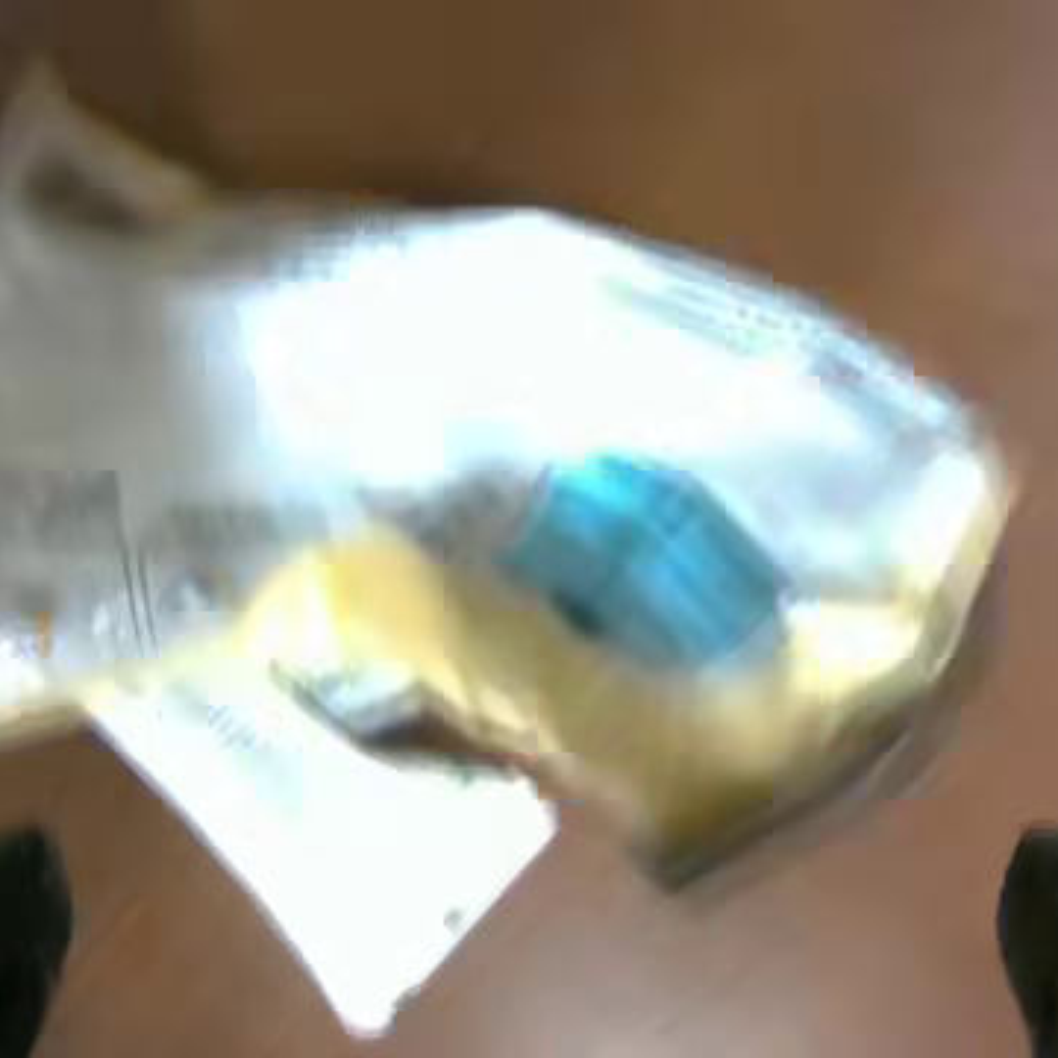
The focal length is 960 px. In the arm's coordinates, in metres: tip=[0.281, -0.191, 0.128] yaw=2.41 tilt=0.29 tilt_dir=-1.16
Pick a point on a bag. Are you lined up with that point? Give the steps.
Bag: pixel (421, 559)
Spot straight below the gripper: (655, 579)
Error right in the image: about -0.042 m
Error up in the image: about 0.002 m
Image right, in the arm's axes = (cos(yaw), sin(yaw)) = (cos(2.41), sin(2.41)) = (-0.744, 0.668)
Image up, in the arm's axes = (-sin(yaw), cos(yaw)) = (-0.668, -0.744)
Move = error right * image right + error up * image up = -0.042 * (-0.744, 0.668) + 0.002 * (-0.668, -0.744) = (0.030, -0.030) m
Goal = tip + move = (0.281, -0.191) + (0.030, -0.030) = (0.311, -0.221) m
Length of the move = sqrt(0.030^2 + (-0.030)^2) = 0.042 m
Lined up (within 0.02 m)? 0.042 >= 0.02, so no
